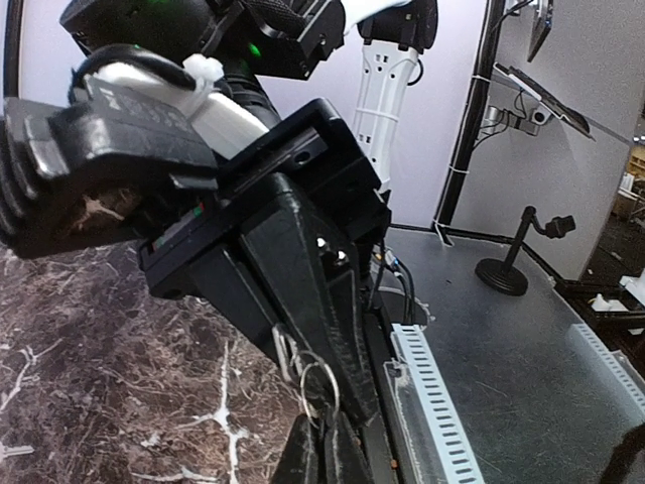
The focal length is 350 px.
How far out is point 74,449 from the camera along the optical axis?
0.681 feet

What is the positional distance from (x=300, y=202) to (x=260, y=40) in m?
0.112

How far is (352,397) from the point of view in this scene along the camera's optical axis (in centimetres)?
10.6

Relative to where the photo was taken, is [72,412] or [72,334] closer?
[72,412]

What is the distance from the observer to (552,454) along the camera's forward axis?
0.857 feet

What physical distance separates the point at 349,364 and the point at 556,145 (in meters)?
1.096

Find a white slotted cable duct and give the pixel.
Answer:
(433, 402)

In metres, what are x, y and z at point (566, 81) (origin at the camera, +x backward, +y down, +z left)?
(-0.751, -0.478, -0.745)

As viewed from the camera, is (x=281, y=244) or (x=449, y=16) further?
(x=449, y=16)

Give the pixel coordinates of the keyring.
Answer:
[304,388]

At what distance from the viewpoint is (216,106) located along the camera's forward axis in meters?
0.099

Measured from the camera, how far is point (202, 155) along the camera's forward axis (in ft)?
0.260

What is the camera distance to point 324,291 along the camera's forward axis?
0.110 meters

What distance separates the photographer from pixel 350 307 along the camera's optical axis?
13.8 cm

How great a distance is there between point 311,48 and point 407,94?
0.514 metres

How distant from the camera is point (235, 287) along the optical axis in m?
0.111

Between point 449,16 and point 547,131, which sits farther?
point 547,131

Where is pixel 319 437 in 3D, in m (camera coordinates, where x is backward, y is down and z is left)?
(-0.078, 0.049, -0.001)

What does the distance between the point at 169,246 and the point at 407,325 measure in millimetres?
383
